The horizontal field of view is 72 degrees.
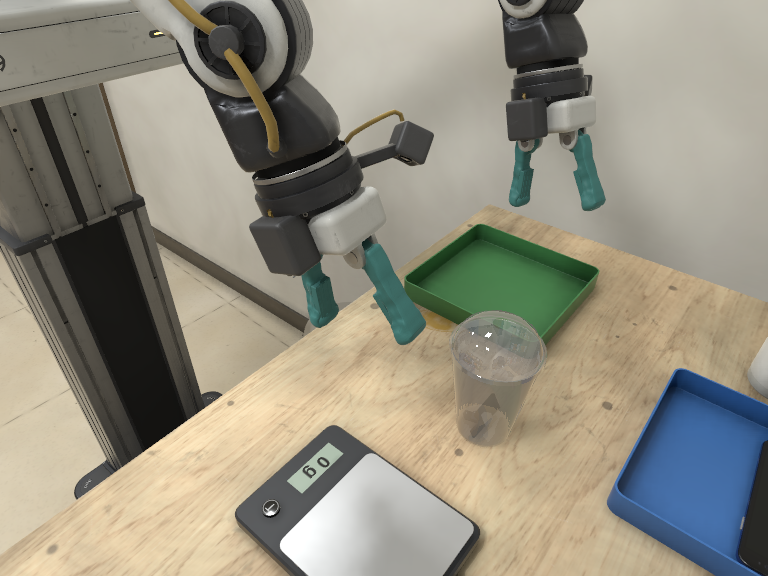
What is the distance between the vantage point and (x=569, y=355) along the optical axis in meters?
0.650

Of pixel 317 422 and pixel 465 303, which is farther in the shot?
pixel 465 303

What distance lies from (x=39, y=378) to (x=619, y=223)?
1.868 metres

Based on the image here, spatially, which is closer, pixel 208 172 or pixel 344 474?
pixel 344 474

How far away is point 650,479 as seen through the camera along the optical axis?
1.682 feet

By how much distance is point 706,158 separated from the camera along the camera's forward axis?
882mm

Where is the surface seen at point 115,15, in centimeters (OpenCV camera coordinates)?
(-28.8, -29.2, 57.1)

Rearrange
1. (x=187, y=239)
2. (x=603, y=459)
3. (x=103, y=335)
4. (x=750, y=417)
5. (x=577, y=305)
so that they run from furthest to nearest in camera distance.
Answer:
(x=187, y=239) > (x=103, y=335) > (x=577, y=305) > (x=750, y=417) > (x=603, y=459)

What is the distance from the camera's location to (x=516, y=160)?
554mm

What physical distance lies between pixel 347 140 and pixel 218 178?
1683mm

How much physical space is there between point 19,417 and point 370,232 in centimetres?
183.3

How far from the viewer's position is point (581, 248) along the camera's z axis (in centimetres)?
84.1

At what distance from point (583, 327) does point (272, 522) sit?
45.0cm

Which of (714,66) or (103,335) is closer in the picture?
(714,66)

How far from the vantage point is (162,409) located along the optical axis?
1195mm

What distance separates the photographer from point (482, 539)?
18.37 inches

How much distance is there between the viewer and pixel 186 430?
0.558 m

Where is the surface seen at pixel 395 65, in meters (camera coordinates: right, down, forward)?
(0.026, -0.497, 1.191)

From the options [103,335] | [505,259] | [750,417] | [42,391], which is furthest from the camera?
[42,391]

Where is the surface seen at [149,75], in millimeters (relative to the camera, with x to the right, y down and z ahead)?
(-826, -748, 1876)

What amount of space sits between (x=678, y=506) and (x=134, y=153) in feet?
7.631

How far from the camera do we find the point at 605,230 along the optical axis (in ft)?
3.463

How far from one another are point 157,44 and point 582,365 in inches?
24.58
